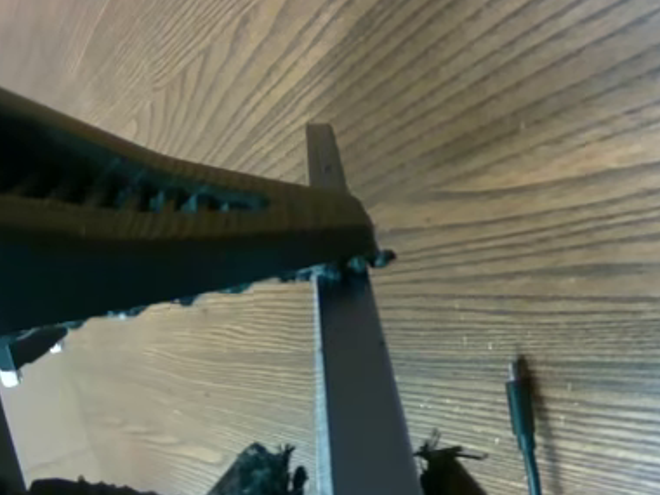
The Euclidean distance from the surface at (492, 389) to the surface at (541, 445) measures 3 centimeters.
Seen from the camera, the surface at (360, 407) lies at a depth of 7 centimeters.
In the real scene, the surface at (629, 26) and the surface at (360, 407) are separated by 16 centimeters, point to point.
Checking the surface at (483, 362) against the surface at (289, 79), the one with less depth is the surface at (483, 362).
